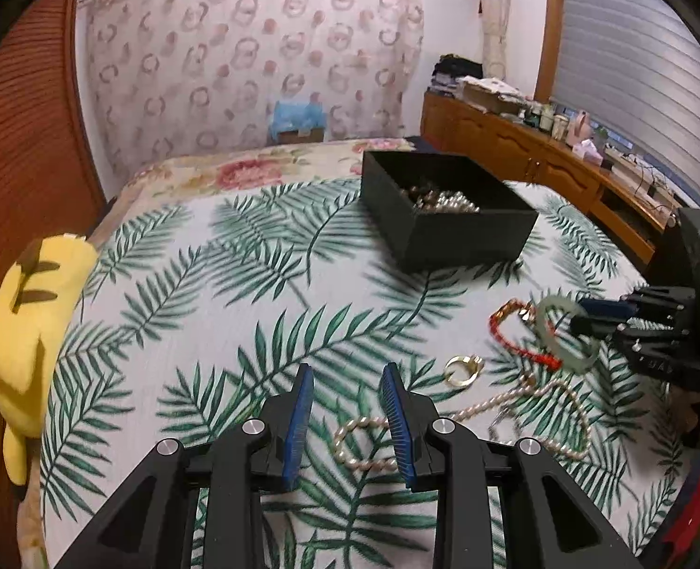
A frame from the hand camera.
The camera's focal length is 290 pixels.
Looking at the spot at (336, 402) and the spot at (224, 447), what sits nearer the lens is the spot at (224, 447).
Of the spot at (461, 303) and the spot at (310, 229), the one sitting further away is the spot at (310, 229).
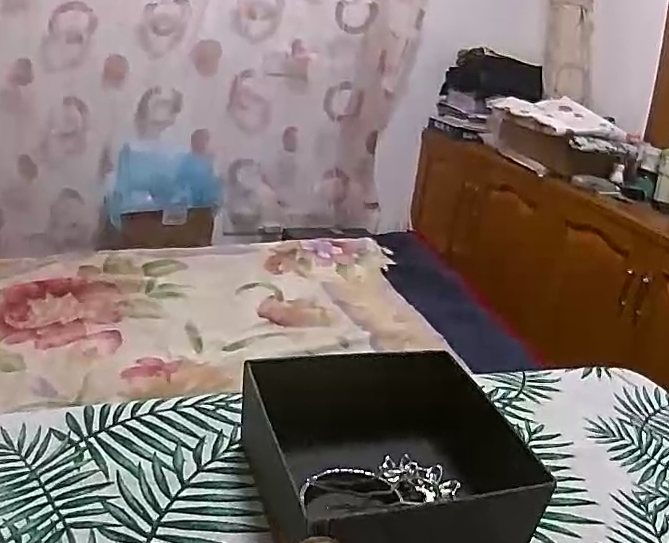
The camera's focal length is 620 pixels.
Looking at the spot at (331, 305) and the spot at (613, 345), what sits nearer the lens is the spot at (331, 305).
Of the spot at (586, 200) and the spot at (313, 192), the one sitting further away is the spot at (313, 192).
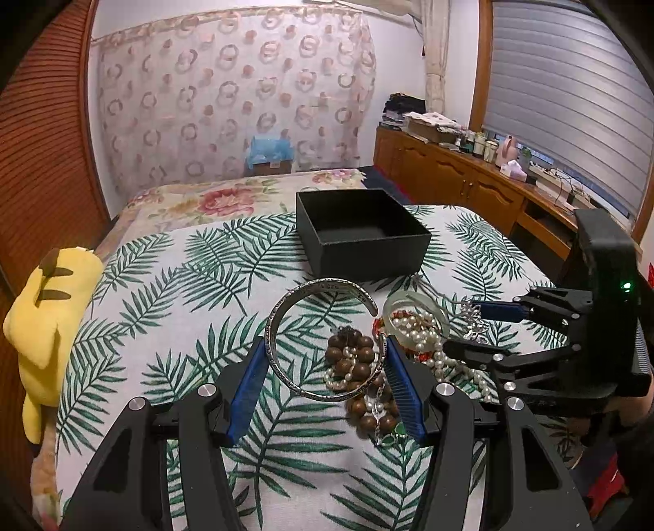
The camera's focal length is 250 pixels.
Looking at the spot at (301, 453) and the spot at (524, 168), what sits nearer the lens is the spot at (301, 453).
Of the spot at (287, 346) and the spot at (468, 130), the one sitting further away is the spot at (468, 130).
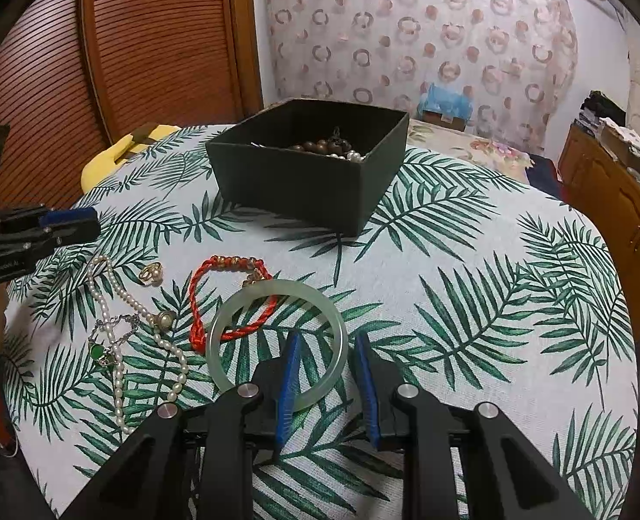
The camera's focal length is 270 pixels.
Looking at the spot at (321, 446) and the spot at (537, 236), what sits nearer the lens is the spot at (321, 446).
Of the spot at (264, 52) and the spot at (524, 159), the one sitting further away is the spot at (264, 52).
